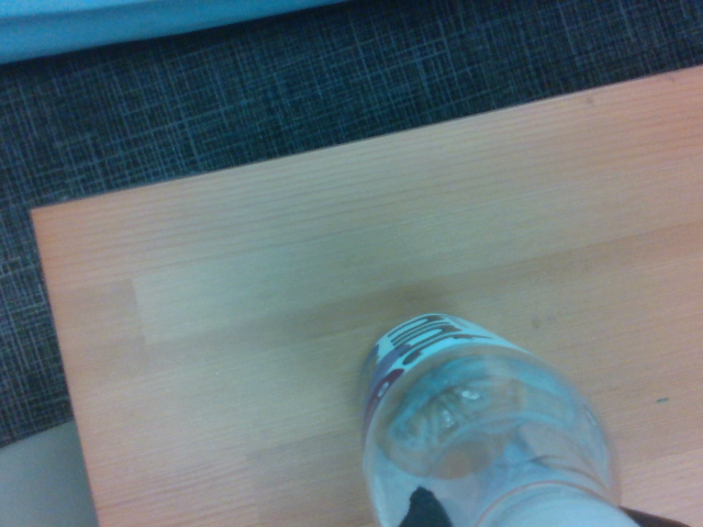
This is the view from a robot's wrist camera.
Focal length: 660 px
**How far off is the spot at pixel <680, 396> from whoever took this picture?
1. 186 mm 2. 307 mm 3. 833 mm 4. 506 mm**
2

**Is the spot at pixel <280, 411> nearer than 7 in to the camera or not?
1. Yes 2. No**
2

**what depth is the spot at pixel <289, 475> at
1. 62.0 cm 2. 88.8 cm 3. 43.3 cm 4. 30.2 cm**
4

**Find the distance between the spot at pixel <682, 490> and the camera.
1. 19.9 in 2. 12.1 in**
2

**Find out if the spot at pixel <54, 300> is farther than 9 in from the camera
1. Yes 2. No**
1

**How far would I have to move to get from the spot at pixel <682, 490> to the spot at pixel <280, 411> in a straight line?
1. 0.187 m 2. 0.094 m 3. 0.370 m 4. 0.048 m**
1

